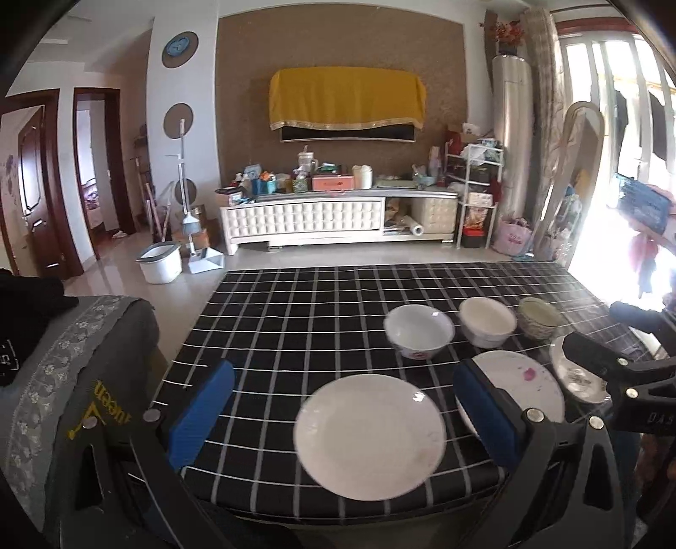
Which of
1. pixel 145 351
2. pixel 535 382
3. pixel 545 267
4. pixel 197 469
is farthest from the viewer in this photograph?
pixel 545 267

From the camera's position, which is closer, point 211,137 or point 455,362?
point 455,362

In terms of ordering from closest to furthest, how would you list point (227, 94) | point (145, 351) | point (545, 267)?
point (145, 351), point (545, 267), point (227, 94)

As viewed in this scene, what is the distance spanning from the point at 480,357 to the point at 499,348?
101mm

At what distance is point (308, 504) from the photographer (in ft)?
0.692

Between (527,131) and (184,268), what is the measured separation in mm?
2888

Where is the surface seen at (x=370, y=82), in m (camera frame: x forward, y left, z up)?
(1.515, -0.217, 1.506)

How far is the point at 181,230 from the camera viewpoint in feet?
5.316

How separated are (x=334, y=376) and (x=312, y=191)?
1498 millimetres

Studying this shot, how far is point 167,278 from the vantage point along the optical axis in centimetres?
145.8

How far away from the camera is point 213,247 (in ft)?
6.151

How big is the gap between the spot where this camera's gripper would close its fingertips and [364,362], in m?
0.300

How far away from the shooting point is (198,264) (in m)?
1.578

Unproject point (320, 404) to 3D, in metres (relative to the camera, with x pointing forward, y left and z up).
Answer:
(0.312, 0.027, -0.159)

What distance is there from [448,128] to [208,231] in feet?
7.068

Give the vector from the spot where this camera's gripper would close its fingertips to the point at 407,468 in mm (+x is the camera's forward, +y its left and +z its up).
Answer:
(111, -78, -185)

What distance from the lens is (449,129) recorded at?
5.776 ft

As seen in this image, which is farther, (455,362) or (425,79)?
(425,79)

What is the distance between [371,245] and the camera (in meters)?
1.932

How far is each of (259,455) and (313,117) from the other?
1.988 m

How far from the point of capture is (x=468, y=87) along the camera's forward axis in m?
1.553

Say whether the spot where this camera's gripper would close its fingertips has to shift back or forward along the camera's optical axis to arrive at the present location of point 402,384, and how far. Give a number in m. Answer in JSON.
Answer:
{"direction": "forward", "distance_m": 0.202}

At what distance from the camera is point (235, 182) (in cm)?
172.4

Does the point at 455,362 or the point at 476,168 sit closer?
the point at 455,362

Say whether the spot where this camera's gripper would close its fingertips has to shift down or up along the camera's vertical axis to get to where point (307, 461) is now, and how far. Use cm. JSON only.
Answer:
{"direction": "down", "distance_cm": 16.6}

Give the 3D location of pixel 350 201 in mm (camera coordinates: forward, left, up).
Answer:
(1723, -64, 559)

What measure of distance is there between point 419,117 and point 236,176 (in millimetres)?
1503
